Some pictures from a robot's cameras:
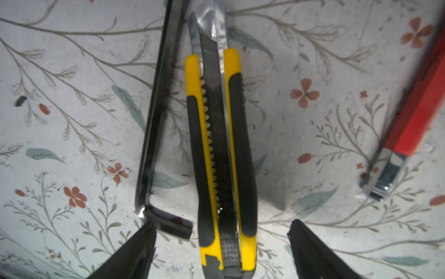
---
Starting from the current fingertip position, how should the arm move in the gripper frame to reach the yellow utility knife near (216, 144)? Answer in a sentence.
Move 0.2cm left, 4.7cm up and 1.4cm forward.
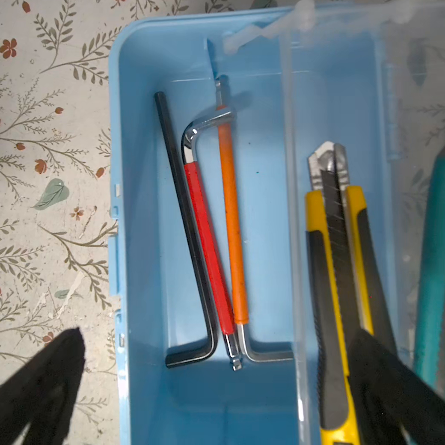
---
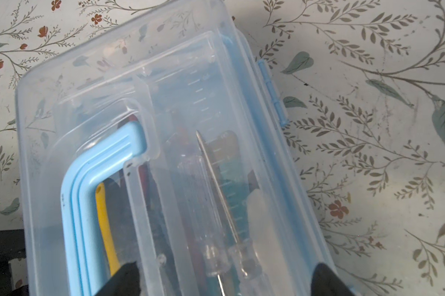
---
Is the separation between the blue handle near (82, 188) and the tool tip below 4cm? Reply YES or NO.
NO
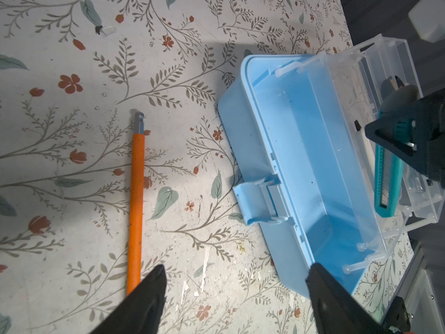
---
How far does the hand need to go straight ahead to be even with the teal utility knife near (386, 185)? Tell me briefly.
Something like 12.9cm.
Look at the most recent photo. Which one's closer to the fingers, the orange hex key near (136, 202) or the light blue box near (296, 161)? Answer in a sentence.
Pretty sure it's the orange hex key.
